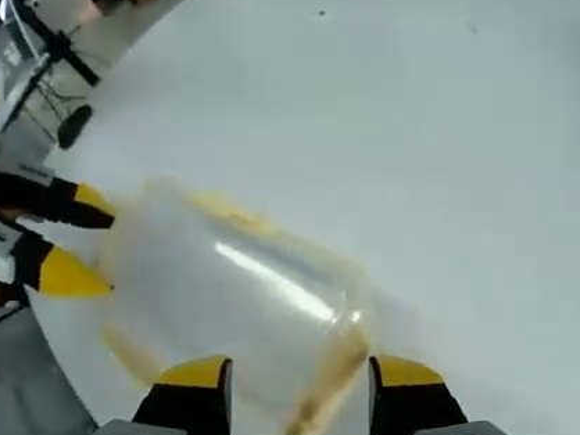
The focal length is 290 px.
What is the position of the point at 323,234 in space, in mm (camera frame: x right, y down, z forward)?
(25, 13, 215)

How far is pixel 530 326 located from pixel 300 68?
32.9cm

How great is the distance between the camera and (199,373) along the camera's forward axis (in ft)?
0.293

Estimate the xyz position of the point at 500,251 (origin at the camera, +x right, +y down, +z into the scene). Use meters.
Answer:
(0.148, 0.024, 0.168)

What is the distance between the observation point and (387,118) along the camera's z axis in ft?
0.784

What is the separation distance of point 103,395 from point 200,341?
14.9cm

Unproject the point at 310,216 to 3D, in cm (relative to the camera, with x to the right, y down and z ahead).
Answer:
(1.5, -0.1, 22.4)

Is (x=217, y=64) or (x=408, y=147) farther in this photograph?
(x=217, y=64)

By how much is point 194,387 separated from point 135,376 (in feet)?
0.645

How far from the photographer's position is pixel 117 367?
0.732ft

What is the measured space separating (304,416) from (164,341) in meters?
0.132

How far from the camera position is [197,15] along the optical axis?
1.597ft

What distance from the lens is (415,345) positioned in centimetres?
16.4

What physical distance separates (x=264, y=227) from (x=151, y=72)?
0.393m

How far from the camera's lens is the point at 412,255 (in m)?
0.188

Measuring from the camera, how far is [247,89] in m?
0.312

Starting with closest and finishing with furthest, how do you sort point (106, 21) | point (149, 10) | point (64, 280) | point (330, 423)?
point (64, 280) < point (330, 423) < point (149, 10) < point (106, 21)

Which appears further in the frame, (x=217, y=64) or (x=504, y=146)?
(x=217, y=64)

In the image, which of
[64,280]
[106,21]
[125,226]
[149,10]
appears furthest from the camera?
[106,21]

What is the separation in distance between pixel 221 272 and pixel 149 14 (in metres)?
4.233

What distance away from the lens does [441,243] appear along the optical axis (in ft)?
0.607

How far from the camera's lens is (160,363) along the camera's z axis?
0.697 ft

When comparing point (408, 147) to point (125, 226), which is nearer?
point (408, 147)
